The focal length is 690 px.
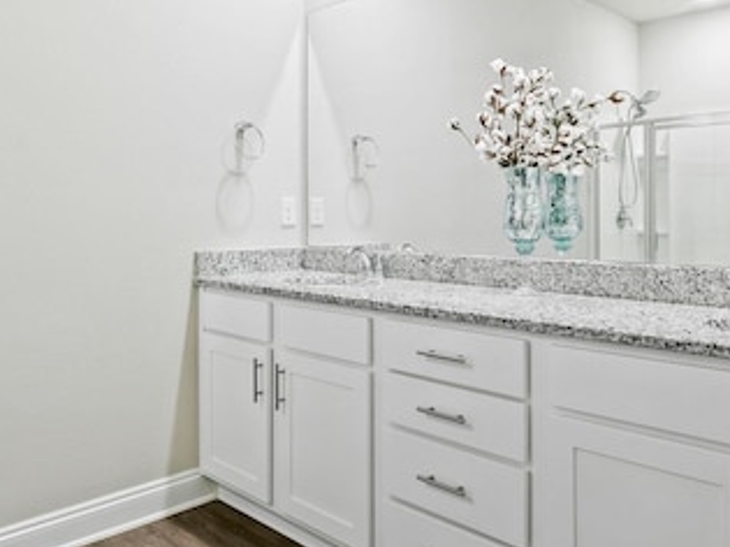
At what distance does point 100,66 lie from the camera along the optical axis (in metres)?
2.24

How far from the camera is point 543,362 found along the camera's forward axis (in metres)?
1.52

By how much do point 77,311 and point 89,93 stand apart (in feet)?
2.33

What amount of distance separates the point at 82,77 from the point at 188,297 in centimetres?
84

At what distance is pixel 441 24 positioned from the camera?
7.78 ft

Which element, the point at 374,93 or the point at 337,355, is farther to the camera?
the point at 374,93

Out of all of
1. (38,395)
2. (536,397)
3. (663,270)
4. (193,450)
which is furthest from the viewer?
(193,450)

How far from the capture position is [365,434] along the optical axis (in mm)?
1930

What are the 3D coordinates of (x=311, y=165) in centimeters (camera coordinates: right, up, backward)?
(-22, 46, -288)

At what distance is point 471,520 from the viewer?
5.50ft

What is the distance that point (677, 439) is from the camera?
1319mm

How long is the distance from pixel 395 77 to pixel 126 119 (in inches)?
38.9

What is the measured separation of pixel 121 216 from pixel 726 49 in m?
1.89

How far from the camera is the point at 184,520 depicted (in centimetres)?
249

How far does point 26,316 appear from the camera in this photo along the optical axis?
7.05 ft

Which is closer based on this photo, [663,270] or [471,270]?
[663,270]

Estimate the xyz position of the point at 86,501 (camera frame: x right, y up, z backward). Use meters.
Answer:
(-0.91, -0.74, -2.33)

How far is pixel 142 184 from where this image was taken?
2373 mm

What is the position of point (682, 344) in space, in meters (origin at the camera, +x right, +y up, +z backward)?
(0.58, -0.13, -1.28)

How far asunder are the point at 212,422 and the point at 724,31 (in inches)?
79.7

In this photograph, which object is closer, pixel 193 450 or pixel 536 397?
pixel 536 397

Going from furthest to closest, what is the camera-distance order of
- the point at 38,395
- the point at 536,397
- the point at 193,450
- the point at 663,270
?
1. the point at 193,450
2. the point at 38,395
3. the point at 663,270
4. the point at 536,397

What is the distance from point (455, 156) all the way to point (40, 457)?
1656 millimetres
